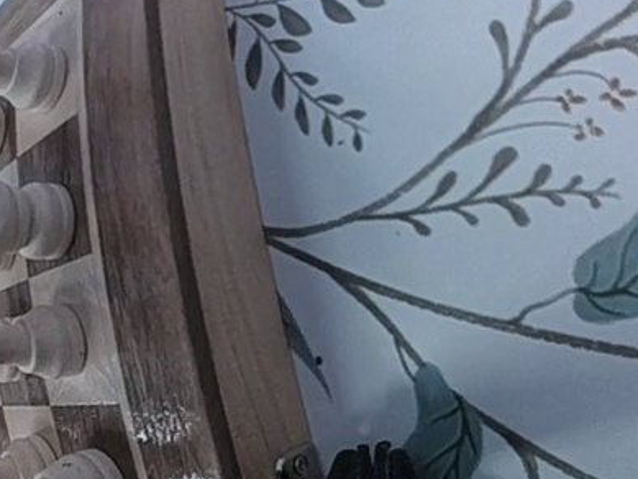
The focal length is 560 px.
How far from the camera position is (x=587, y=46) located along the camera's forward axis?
0.258 feet

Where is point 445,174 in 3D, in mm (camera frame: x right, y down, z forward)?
(21, -11, 93)

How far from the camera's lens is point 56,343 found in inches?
4.04

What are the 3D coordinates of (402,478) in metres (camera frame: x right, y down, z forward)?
(0.013, 0.038, 0.083)

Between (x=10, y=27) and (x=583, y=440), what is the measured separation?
164 mm

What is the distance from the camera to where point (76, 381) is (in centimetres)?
10.9

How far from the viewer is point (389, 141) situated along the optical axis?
0.099 meters

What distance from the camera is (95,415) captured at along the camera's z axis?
4.15 inches

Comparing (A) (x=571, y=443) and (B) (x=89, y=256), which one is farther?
(B) (x=89, y=256)

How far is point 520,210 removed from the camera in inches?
3.39

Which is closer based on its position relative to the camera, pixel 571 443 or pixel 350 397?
pixel 571 443

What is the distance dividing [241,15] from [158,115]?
3.8cm

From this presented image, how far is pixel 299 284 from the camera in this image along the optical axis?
0.110 m

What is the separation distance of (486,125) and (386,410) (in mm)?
54

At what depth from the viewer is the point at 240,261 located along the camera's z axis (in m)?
0.104

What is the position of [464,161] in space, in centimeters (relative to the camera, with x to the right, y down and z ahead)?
(2.4, -1.3, 9.1)

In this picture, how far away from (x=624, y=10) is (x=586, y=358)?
0.056 meters

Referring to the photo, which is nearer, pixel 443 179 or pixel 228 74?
pixel 443 179

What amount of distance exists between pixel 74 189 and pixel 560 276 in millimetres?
93

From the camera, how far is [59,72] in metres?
0.112

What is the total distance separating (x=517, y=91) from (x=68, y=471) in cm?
11.0
